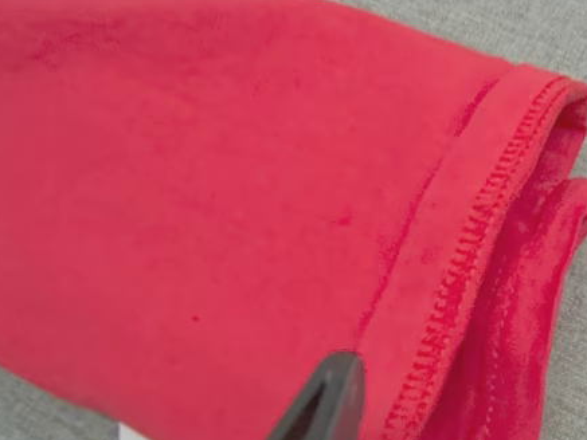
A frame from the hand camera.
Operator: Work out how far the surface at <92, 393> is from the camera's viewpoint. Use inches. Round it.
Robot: 6 inches
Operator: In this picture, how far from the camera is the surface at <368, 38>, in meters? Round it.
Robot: 0.18 meters
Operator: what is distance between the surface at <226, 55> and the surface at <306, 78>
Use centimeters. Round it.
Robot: 2 centimeters
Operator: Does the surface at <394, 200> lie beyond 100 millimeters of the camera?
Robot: yes
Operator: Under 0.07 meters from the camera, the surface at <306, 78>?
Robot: no
